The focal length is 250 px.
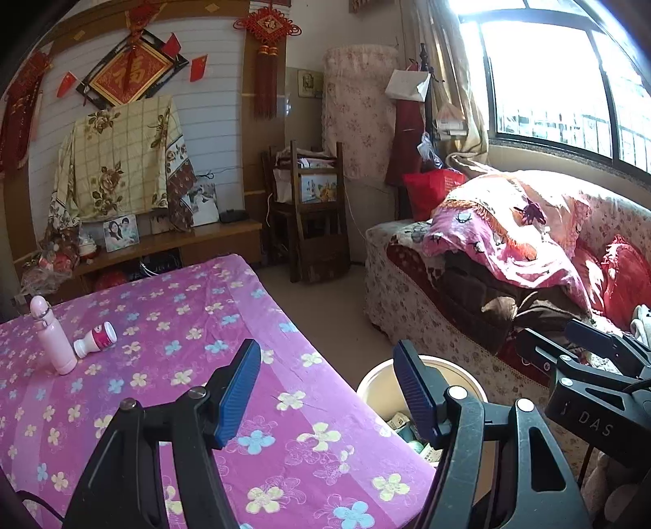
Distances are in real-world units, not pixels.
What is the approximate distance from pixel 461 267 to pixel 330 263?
3.480ft

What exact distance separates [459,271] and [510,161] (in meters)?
1.126

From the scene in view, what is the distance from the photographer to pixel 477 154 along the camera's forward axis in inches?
47.21

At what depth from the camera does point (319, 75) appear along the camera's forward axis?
5.262 ft

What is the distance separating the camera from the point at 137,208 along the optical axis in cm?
122.7

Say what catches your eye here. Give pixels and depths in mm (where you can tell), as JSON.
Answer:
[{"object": "pink bottle", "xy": [53, 338]}, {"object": "wooden chair", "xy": [317, 228], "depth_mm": 1673}, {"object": "low shelf", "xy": [163, 244], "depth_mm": 1253}, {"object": "bucket", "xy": [379, 387], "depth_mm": 488}]

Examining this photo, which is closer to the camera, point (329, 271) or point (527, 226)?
point (527, 226)

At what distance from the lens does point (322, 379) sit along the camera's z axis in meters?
0.355

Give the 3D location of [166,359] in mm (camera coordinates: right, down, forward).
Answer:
(-289, 145, 372)

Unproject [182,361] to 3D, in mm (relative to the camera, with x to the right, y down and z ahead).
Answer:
(-249, 144, 371)

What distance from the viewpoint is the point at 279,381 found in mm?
352

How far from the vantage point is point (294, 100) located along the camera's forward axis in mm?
1606

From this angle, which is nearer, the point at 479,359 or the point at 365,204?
the point at 479,359

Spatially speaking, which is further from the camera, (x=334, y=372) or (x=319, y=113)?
(x=319, y=113)

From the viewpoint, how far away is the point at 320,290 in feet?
5.081

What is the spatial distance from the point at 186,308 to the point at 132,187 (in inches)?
49.26

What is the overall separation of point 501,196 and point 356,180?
1.100 meters

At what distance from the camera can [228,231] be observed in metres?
1.442
